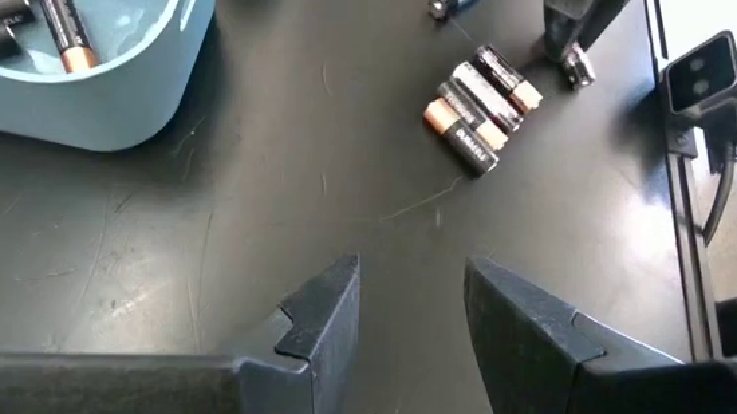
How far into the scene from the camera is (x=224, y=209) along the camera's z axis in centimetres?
20.7

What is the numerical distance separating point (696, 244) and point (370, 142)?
21.8 cm

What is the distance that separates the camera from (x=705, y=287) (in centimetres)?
26.1

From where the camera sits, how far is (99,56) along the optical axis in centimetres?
21.0

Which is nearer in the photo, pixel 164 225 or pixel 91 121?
pixel 91 121

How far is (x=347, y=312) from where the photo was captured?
0.083 metres

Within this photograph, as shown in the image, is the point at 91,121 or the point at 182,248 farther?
the point at 182,248

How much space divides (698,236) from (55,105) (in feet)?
1.137

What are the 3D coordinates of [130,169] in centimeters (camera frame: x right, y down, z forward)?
(-11.1, -1.7, 20.1)

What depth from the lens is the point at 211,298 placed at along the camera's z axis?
19.3 centimetres

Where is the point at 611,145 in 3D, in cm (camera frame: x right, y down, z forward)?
(16.0, -4.0, 28.1)

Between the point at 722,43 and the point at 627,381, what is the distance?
0.318 metres

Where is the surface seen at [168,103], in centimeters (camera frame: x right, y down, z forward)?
(-8.7, -4.5, 18.8)

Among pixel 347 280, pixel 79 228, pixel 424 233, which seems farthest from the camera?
pixel 424 233

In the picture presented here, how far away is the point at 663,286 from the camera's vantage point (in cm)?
25.6

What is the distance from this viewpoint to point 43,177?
0.191 meters

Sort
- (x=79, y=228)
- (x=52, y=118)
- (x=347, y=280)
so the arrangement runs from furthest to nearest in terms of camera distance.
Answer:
1. (x=79, y=228)
2. (x=52, y=118)
3. (x=347, y=280)

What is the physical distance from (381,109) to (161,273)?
141 mm

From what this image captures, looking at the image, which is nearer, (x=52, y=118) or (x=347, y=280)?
(x=347, y=280)

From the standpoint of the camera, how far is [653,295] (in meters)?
0.251

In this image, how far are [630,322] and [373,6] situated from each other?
0.789 ft

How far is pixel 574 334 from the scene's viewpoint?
2.61 inches

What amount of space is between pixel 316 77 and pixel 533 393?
0.208 meters
